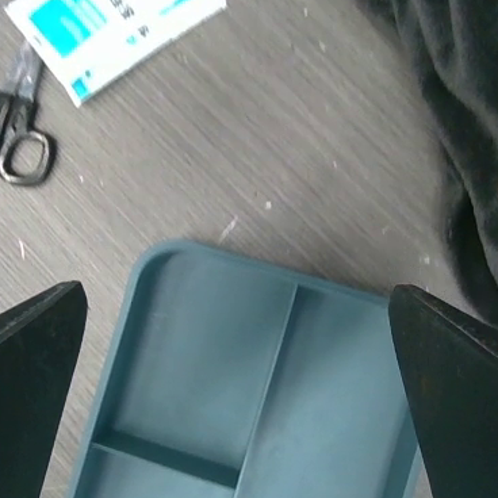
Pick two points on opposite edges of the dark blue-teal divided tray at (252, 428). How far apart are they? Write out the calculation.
Real span ≈ 15.7 cm
Edges: (99, 389), (415, 474)
Span in the image = √((415 − 99)² + (474 − 389)²) = 327 px
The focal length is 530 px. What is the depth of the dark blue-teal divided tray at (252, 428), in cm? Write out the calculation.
Depth = focal length × real span ÷ span in the image = 530 × 15.7 ÷ 327 = 25.4 cm
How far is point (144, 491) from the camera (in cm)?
27.8
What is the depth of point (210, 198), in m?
0.286
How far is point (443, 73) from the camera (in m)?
0.224
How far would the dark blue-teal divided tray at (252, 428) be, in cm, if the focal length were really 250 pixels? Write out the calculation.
Depth = focal length × real span ÷ span in the image = 250 × 15.7 ÷ 327 = 12.0 cm
